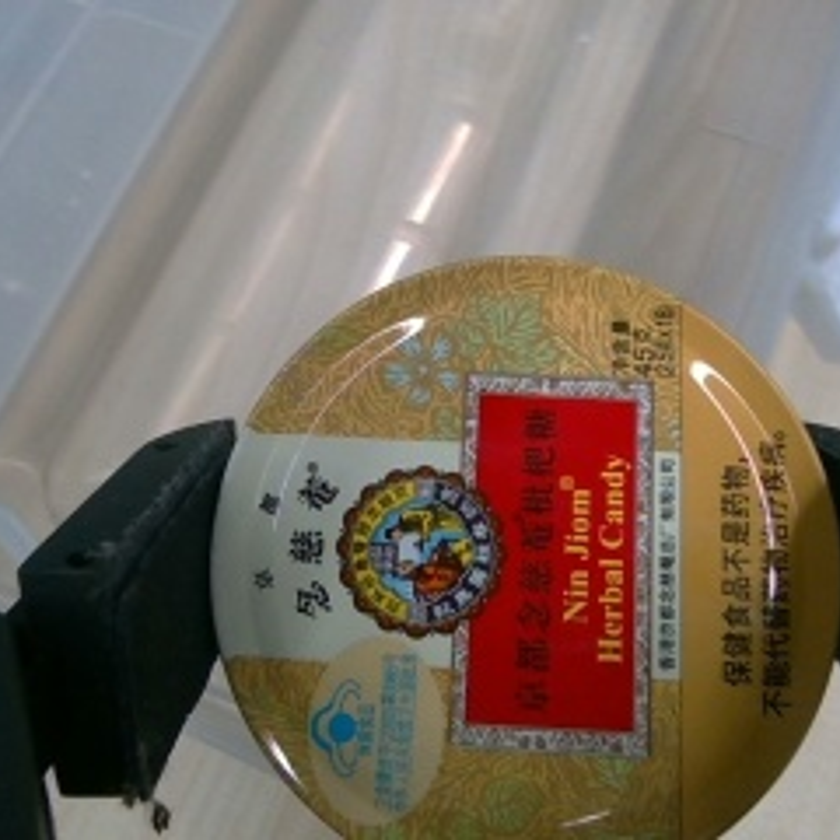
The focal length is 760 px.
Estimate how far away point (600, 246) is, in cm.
25.7
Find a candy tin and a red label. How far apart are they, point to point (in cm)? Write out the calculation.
Candy tin: pixel (530, 558), depth ≈ 8.0 cm
Red label: pixel (551, 677), depth ≈ 7.9 cm
Offset across the image ≈ 1.2 cm
Depth offset = 8.0 - 7.9 = 0.1 cm
Distance = √(offset across the image² + depth offset²) = √(1.2² + 0.1²) = 1.2 cm
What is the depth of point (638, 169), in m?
0.264
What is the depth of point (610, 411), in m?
0.082
